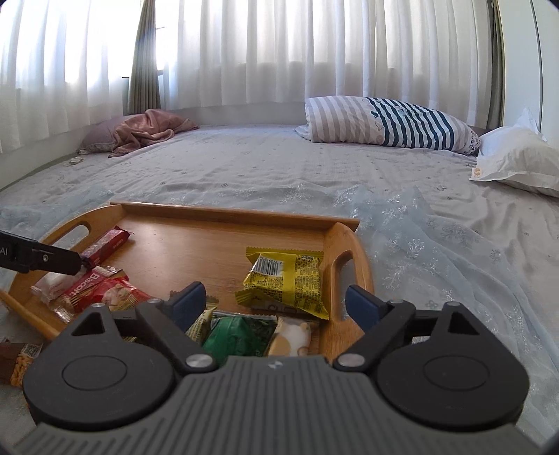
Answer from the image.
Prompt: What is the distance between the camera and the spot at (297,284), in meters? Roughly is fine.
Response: Close to 0.20 meters.

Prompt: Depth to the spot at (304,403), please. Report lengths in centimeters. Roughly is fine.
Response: About 4 centimeters.

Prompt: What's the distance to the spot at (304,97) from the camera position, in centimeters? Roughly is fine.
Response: It's roughly 139 centimeters from the lens.

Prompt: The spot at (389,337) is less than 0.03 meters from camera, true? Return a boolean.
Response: False

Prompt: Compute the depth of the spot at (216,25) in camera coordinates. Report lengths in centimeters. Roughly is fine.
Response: It's 125 centimeters away.

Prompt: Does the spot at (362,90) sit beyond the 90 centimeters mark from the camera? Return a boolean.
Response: True

